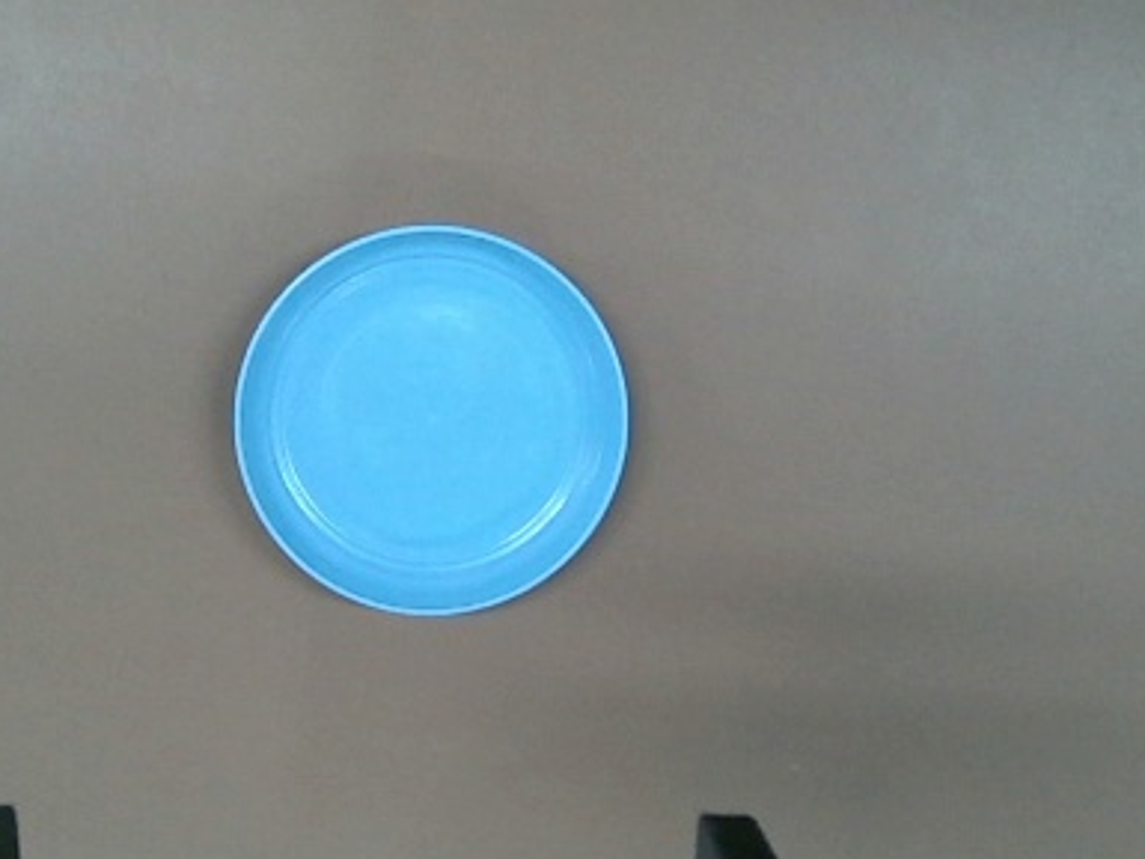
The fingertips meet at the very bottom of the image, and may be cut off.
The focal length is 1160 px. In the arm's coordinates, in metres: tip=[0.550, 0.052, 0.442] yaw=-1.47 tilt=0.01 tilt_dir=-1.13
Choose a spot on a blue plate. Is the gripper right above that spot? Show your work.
Blue plate: at (432, 399)
Spot straight below the gripper: (405, 442)
Error right in the picture ≈ 0.014 m
Error up in the picture ≈ 0.022 m
Picture right, in the arm's axes = (cos(yaw), sin(yaw)) = (cos(-1.47), sin(-1.47)) = (0.101, -0.995)
Picture up, in the arm's axes = (-sin(yaw), cos(yaw)) = (0.995, 0.101)
Move = error right × picture right + error up × picture up = 0.014 × (0.101, -0.995) + 0.022 × (0.995, 0.101) = (0.023, -0.012) m
New position = tip + move = (0.550, 0.052) + (0.023, -0.012) = (0.573, 0.040) m
Distance to move = √(0.023² + (-0.012)²) = 0.026 m
Lined up (within 0.02 m)? 0.026 ≥ 0.02, so no
